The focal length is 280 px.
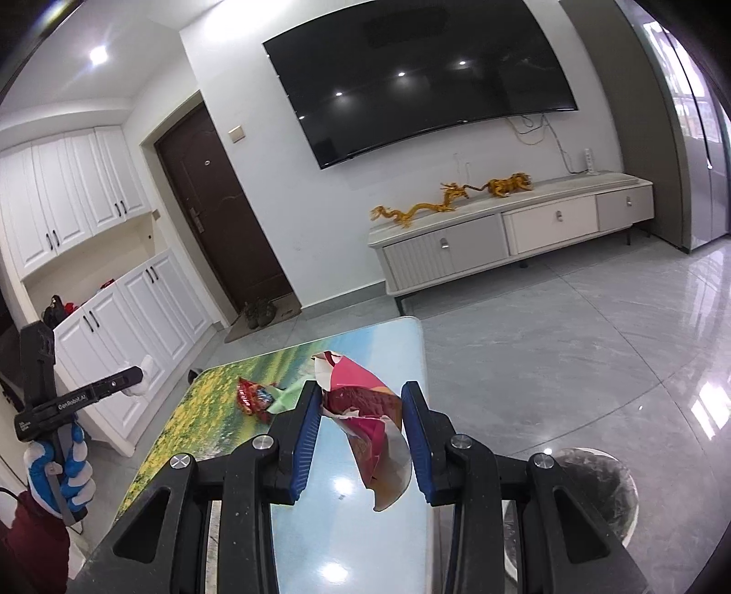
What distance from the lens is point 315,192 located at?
4.652 ft

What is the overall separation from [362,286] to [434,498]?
5.440 feet

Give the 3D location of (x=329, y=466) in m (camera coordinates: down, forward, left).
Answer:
(0.176, 0.300, 0.037)

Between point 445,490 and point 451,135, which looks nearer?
point 445,490

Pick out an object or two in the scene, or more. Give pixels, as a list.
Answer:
- bin (608, 485)

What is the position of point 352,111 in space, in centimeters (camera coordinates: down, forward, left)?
(-101.6, 110.5, 4.1)

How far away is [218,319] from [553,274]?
2641mm

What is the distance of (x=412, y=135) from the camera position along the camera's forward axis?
1160 mm

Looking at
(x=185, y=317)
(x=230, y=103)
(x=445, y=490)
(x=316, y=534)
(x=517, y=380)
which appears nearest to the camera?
(x=445, y=490)

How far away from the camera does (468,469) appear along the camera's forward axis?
0.06 m

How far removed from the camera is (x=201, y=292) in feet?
7.44

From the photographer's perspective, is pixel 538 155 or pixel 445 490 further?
pixel 538 155

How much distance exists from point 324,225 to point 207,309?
1.55 metres

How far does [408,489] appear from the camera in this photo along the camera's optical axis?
241 millimetres

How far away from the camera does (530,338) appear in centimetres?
94.1

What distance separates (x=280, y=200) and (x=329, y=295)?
0.66 m

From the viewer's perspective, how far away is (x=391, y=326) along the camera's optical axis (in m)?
0.50

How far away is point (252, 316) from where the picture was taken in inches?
82.65
